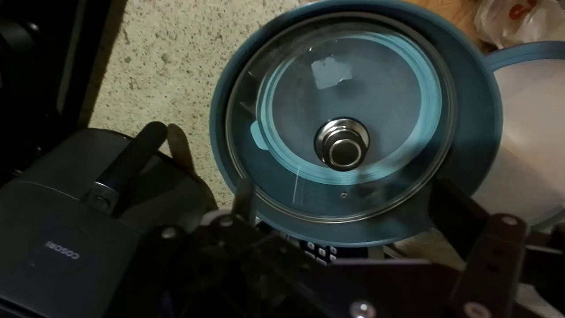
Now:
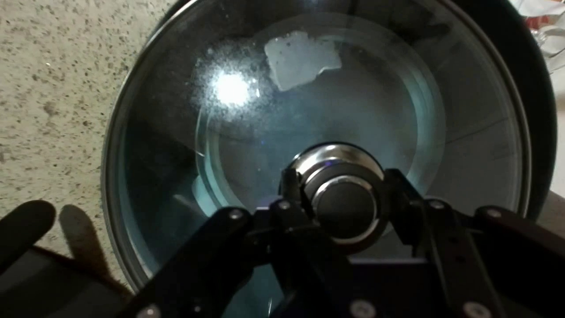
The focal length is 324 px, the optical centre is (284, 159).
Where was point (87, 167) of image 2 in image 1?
[187, 101]
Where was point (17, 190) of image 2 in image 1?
[140, 109]
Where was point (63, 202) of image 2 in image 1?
[169, 121]
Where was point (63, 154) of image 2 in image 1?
[172, 90]
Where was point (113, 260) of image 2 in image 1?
[199, 163]
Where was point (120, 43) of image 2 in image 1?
[218, 17]
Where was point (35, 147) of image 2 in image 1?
[153, 83]
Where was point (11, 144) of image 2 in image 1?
[138, 78]
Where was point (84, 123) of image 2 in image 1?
[187, 71]
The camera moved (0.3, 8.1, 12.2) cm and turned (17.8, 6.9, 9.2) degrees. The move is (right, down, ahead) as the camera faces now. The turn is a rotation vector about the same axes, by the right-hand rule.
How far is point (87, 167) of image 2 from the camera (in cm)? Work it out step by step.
Match in image 1: (187, 101)
Lens distortion: small
With the camera's turn undone = (187, 101) rotated by (-17.8, -6.9, -9.2) degrees = (142, 222)
Disparity in x = 142 - 87 = 55 px
Pixels from centre = 142 - 284 = -142 px
Depth = (focal length * move right - pixels from centre * move ahead) / disparity = (324 * 0.3 - (-142) * 12.2) / 55 = (97.2 - (-1732.4)) / 55 = 1829.6 / 55 = 33.3 cm
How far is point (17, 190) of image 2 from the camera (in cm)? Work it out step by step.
Match in image 1: (140, 109)
Lens distortion: small
With the camera's turn undone = (140, 109) rotated by (-17.8, -6.9, -9.2) degrees = (90, 239)
Disparity in x = 90 - 17 = 73 px
Pixels from centre = 90 - 284 = -194 px
Depth = (focal length * move right - pixels from centre * move ahead) / disparity = (324 * 0.3 - (-194) * 12.2) / 73 = (97.2 - (-2366.8)) / 73 = 2464 / 73 = 33.8 cm
